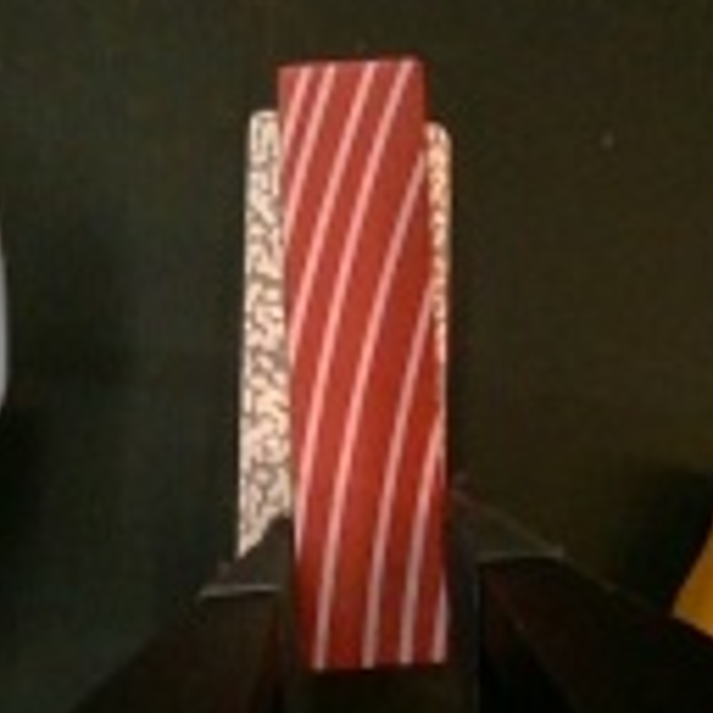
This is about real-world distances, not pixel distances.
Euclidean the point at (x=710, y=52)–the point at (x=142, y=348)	154 mm
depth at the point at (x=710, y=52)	228 mm
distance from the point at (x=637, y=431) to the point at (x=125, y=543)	124 mm
